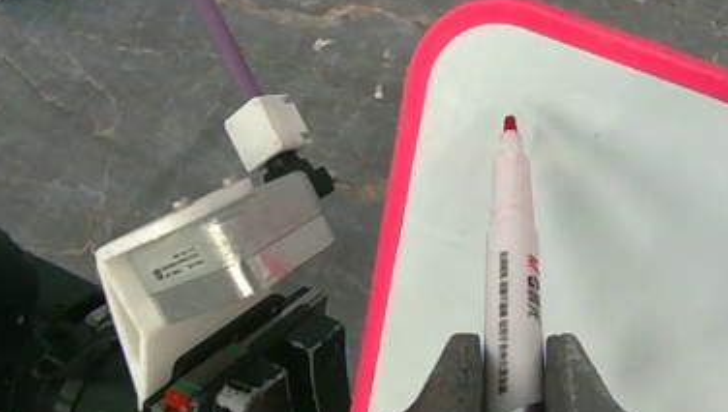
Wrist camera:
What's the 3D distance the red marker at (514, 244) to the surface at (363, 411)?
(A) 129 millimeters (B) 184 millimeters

(A) 129 millimeters

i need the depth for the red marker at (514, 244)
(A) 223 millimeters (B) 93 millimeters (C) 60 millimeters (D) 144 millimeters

(D) 144 millimeters

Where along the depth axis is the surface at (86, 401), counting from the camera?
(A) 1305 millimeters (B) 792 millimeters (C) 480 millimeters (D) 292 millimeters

(D) 292 millimeters

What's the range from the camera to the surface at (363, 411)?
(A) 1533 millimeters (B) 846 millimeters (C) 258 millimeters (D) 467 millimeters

(C) 258 millimeters

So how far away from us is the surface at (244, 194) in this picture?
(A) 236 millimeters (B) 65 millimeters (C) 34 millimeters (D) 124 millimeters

(A) 236 millimeters

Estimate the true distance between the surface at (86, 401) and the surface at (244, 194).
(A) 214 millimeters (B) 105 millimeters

(B) 105 millimeters

